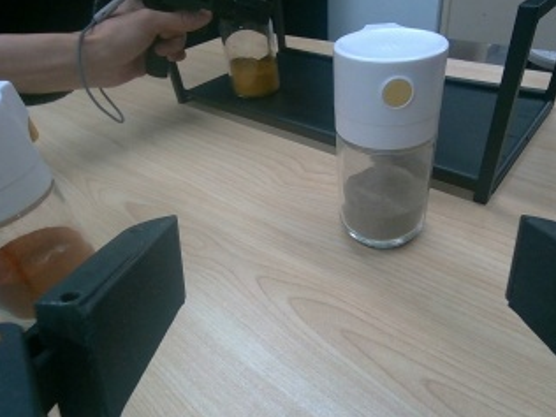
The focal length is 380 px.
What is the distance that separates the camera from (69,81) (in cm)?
42.4

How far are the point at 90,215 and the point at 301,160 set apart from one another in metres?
0.19

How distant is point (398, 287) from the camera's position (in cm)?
23.6

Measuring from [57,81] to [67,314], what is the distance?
0.43 meters

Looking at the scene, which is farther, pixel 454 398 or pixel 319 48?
pixel 319 48

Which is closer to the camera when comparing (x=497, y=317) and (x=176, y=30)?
(x=497, y=317)

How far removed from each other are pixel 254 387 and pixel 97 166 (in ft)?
1.02

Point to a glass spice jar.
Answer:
(254, 62)

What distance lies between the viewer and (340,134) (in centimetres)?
22.8

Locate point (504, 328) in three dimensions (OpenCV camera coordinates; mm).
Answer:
(127, 67, 203)

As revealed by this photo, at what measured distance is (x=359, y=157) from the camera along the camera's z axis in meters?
0.22

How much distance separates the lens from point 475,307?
0.22 meters

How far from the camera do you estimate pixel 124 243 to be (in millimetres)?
83

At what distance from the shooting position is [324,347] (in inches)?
8.31

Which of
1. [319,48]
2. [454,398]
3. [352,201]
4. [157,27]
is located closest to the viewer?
[454,398]

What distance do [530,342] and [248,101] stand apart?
1.284 ft

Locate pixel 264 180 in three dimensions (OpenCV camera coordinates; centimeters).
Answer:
(-1.1, -2.6, 35.4)

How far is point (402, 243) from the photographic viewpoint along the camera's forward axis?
257 mm
